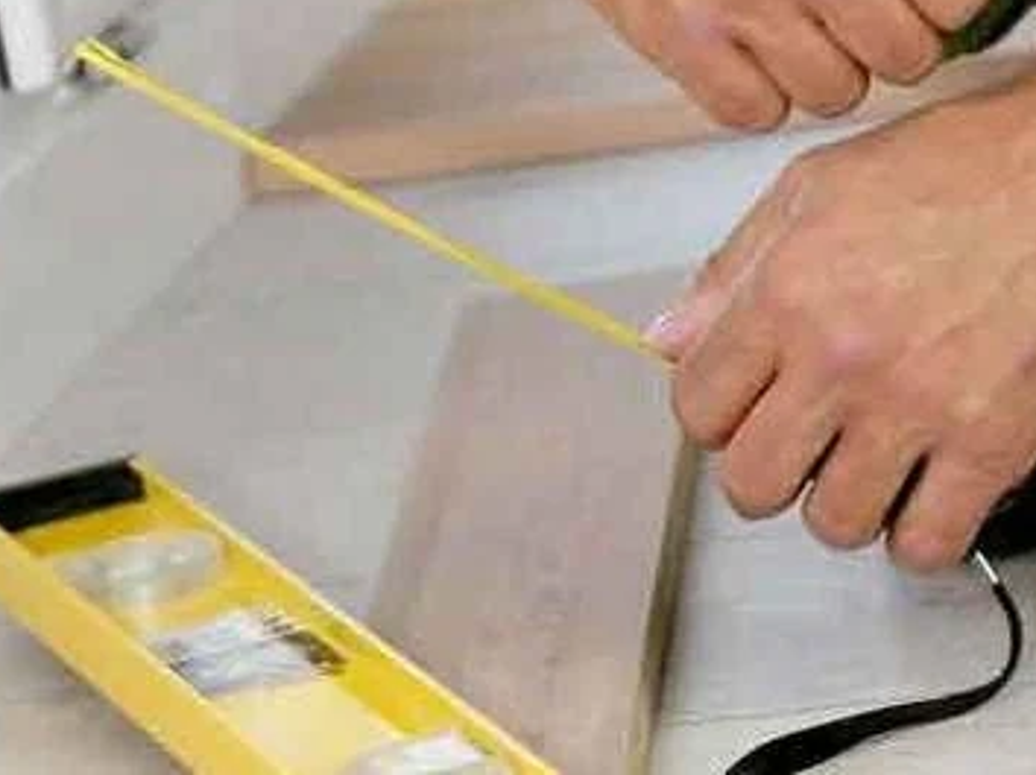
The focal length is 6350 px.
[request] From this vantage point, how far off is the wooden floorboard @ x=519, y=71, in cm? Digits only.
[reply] 211.6
